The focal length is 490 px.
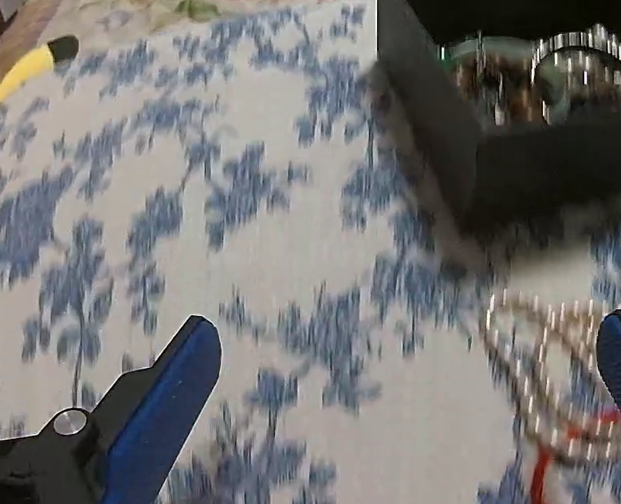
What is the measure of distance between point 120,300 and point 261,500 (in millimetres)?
94

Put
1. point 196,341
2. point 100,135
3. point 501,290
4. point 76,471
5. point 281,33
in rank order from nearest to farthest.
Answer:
point 76,471
point 196,341
point 501,290
point 100,135
point 281,33

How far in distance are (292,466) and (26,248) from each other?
15.6 centimetres

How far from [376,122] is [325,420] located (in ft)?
0.454

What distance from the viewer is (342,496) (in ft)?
0.456

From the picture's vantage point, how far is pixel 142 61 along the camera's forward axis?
0.906 ft

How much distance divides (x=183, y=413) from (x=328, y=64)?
20.7cm

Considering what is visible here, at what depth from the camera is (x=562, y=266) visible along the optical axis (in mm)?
171

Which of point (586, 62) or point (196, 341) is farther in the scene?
point (586, 62)

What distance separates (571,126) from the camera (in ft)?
0.455

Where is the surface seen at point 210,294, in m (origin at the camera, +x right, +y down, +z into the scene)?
(-0.038, 0.017, 0.184)

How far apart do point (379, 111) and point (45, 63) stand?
19.90 inches

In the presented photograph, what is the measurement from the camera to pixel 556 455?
5.28 inches

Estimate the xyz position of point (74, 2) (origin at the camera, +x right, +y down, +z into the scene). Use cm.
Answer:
(-54.7, -50.9, 88.8)

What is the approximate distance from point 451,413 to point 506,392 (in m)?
0.020

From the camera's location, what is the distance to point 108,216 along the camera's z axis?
0.211 m

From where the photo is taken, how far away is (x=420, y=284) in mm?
175

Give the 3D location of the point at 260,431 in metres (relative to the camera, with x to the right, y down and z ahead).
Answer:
(-0.018, 0.059, 0.154)

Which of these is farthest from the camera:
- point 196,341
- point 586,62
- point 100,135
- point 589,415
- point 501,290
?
point 100,135

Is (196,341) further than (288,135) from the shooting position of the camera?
No

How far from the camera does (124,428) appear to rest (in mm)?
82

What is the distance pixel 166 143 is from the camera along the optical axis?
9.14 inches

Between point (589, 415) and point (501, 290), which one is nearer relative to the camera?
point (589, 415)
